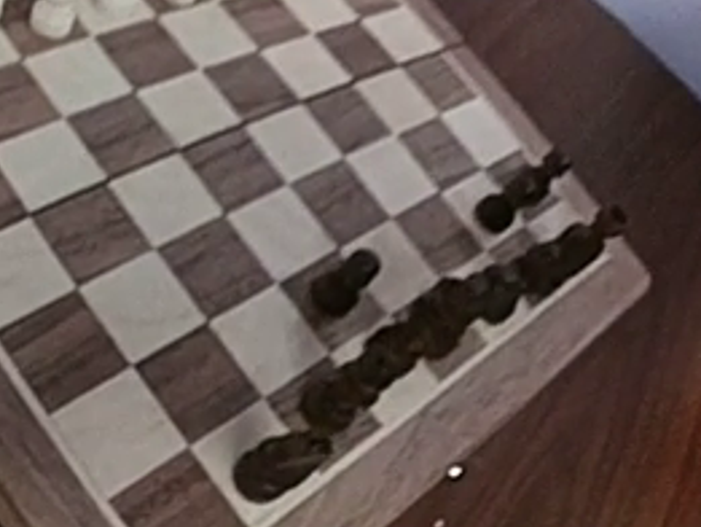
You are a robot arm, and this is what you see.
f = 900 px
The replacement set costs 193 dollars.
[request] Tell me the distance from the camera to pixel (243,251).
[reply] 30.2 centimeters
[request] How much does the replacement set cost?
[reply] 193 dollars
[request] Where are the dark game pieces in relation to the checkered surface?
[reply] The dark chess pieces are on the chessboard.
[request] Give the depth of pixel (175,323) relative to the camera.
[reply] 27.6 centimeters
[request] farther from camera: pixel (235,272) than pixel (546,342)? True or false?
[reply] False
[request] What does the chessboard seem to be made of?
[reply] Wood
[request] Give me the depth of the board at pixel (146,305).
[reply] 27.5 centimeters
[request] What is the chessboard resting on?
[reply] A dark brown table
